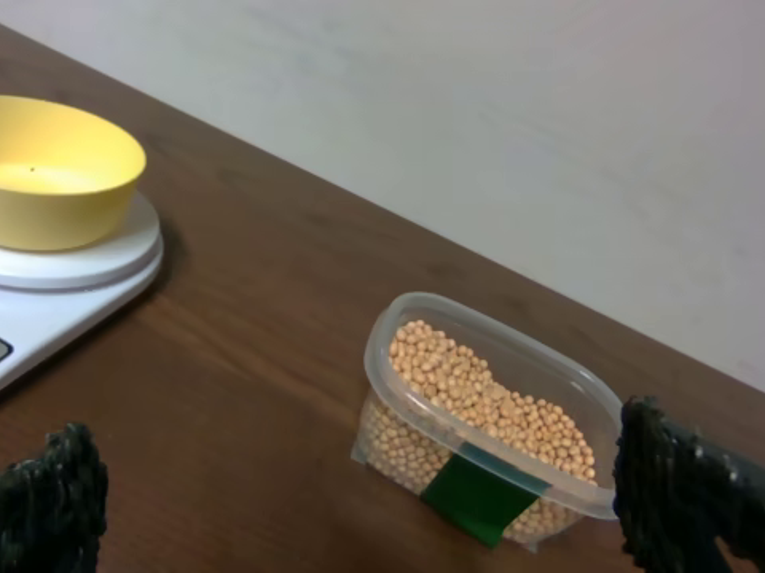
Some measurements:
Query: With the pale yellow bowl at (29, 166) as reference, answer right or left: where is the green label in the image?
Result: right
Query: in the photo, does the green label have to go down or up to get to the pale yellow bowl at (29, 166)?
Result: up
Query: Would the fingertips undershoot the green label if the gripper advanced 50mm?
Result: Yes.
